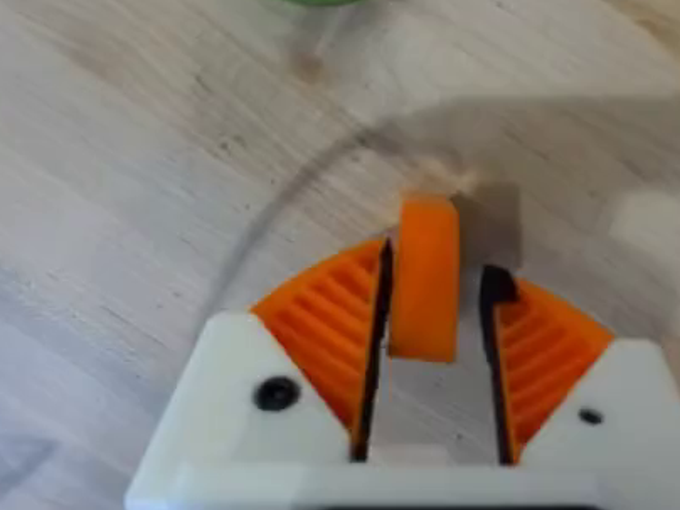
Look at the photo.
**farther from camera: the orange wedge seen at x=423, y=278 than pixel x=578, y=281? (Y/N)**
N

**Pixel x=206, y=76: less than 60 cm from camera? (Y/N)**
Y

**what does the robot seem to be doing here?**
it looks like the gripper is lining up to grab or let go of a small orange block.

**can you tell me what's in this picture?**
a white gripper with ribbed orange fingers has a small orange block between its jaws, over a pale wooden surface with a bit of something green at the top edge.

**Depth reading at pixel x=578, y=505?**
Pixel x=578, y=505 sits about 10 cm away.

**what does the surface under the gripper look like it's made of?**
it looks like pale wood with a visible grain.

